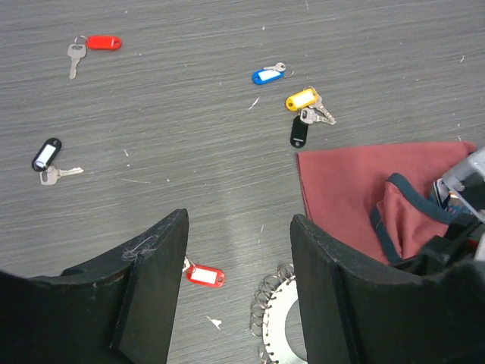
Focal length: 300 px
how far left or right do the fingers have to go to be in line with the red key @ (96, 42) 20.4 cm left to line up with the red key @ (96, 42).
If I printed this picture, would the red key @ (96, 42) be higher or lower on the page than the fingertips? In the picture, the red key @ (96, 42) appears higher than the fingertips.
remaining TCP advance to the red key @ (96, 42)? 33.1 cm in the pointing direction.
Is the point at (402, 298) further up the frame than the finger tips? No.
